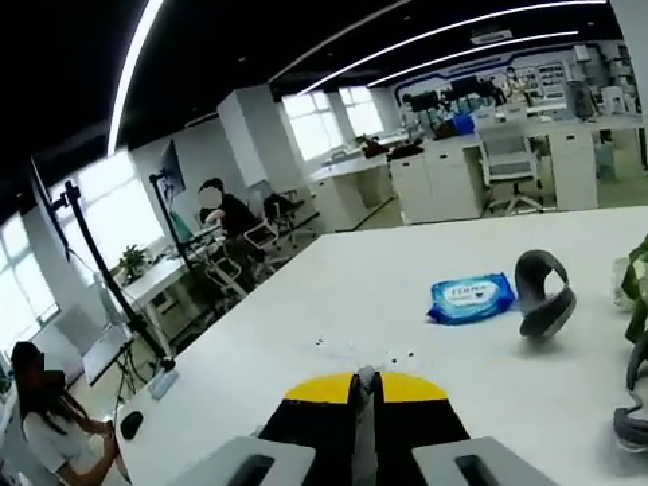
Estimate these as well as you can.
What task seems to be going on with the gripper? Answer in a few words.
Perhaps handling items on a table

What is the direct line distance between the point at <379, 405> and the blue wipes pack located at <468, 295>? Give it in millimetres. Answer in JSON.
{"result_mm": 517}

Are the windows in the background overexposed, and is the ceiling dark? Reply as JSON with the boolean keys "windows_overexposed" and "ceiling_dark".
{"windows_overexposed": true, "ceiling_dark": true}

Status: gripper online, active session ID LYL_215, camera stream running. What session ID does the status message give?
The session ID given is LYL_215.

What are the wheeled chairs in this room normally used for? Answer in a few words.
Sitting at a desk

